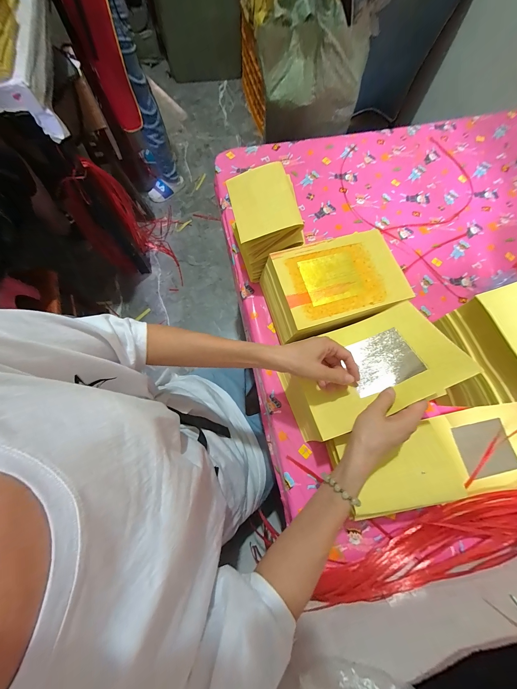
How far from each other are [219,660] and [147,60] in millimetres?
2909

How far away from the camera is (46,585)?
134mm

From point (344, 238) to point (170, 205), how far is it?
56.34 inches

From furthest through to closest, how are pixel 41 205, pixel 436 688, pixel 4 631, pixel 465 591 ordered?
pixel 41 205
pixel 465 591
pixel 436 688
pixel 4 631

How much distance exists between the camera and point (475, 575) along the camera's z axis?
1.257ft

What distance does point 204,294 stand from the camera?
1.372m

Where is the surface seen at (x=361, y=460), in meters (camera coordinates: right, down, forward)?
(0.126, 0.142, 0.295)

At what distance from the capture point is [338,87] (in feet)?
2.051

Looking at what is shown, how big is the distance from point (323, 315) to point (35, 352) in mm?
376

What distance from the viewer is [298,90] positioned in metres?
0.637

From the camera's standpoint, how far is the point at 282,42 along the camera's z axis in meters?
0.586

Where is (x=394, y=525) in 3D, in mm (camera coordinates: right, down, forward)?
(228, 305, 407)

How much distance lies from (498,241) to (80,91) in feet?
4.943

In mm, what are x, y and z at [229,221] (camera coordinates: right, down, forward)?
(-71, -298, 585)

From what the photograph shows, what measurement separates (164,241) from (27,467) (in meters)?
1.517

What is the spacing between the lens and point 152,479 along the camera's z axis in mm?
233

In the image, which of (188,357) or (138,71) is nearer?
(188,357)

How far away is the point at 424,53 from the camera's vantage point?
92.9 cm

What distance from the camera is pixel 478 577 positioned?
0.379 meters

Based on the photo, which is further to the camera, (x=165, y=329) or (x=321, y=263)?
(x=321, y=263)

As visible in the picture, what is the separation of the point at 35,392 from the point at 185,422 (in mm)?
294

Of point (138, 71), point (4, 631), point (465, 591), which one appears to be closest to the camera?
point (4, 631)

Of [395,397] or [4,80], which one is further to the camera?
[4,80]
